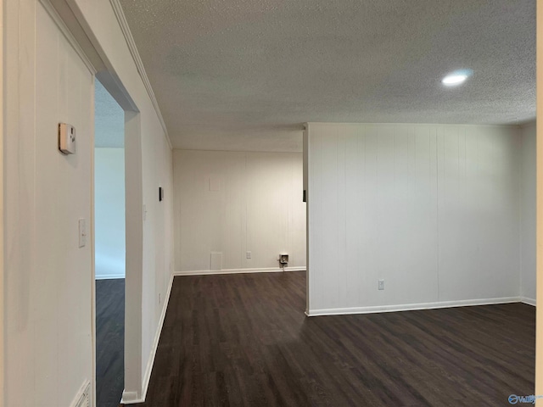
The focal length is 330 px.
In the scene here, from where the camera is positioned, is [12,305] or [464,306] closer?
[12,305]

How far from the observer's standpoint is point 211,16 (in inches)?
65.4

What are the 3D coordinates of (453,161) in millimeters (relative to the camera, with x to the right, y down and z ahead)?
(2402, -554, 4293)

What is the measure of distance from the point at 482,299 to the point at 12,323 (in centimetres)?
510

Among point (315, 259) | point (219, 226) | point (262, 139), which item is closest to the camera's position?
point (315, 259)

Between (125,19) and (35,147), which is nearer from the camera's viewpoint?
(35,147)

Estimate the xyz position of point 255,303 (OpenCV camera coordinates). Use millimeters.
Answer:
(-212, 1358, 4395)

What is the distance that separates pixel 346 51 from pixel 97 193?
18.1 ft

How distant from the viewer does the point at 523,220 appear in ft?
14.6

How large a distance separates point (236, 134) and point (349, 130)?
1.58 m

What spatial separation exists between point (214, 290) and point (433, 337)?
3079 mm

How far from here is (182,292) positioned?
4887 mm

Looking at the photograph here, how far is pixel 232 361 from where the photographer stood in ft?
9.20

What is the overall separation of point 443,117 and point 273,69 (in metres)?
2.52

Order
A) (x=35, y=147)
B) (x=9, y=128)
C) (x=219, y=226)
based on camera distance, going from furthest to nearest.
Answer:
(x=219, y=226) → (x=35, y=147) → (x=9, y=128)

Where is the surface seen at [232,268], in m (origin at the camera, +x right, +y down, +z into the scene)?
(-0.76, 1.25, 6.25)

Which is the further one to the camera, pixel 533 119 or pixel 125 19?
pixel 533 119

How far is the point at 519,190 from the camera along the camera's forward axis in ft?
14.6

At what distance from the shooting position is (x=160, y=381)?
8.14 feet

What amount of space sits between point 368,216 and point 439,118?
1.44 metres

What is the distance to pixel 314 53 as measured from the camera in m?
2.09

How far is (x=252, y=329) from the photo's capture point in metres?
3.51

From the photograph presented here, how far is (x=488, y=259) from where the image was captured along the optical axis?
4.40 metres
